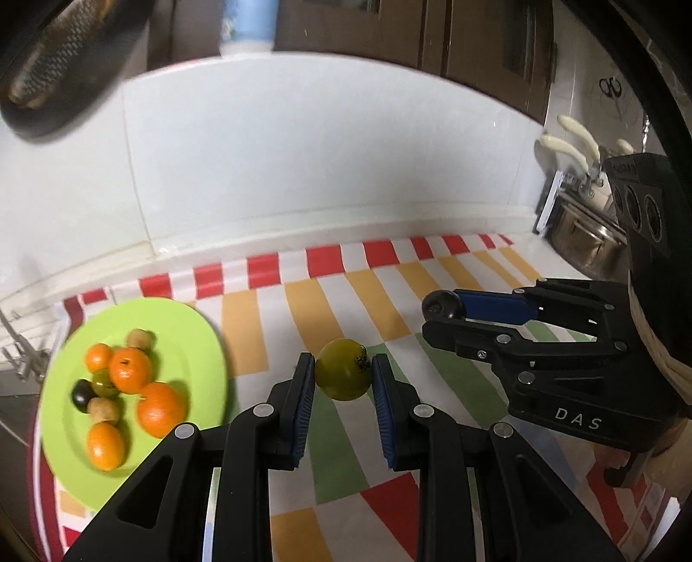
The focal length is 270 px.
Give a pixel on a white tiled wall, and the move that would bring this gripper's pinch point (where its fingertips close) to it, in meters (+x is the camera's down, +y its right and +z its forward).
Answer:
(303, 151), offset (-0.185, -0.042, 0.119)

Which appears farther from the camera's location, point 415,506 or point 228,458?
point 415,506

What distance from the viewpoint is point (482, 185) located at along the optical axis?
37.0 cm

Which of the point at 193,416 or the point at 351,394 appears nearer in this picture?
the point at 351,394

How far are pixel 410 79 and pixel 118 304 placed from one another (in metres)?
0.411

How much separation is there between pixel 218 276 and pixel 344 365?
21.5 cm

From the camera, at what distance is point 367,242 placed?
0.334m

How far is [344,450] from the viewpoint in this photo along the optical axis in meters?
0.160

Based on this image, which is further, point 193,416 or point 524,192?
point 524,192

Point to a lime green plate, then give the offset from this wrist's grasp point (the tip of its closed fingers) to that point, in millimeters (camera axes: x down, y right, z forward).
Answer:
(190, 341), offset (6, -131, 69)

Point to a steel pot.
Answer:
(583,228)

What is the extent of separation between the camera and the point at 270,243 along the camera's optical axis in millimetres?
289

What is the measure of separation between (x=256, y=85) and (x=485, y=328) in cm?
27.1

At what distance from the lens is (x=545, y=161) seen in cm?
38.5

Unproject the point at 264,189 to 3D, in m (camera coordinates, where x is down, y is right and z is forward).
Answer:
(-0.112, -0.084, 0.261)

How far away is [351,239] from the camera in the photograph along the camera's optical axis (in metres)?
0.326

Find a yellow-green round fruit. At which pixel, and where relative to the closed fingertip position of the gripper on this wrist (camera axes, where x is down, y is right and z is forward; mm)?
(344, 376), offset (3, 1, -14)

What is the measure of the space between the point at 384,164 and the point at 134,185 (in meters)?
0.286

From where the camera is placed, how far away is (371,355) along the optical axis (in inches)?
8.84

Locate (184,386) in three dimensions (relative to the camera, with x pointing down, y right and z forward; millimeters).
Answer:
(73, -125, 173)

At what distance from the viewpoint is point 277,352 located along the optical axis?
8.66 inches
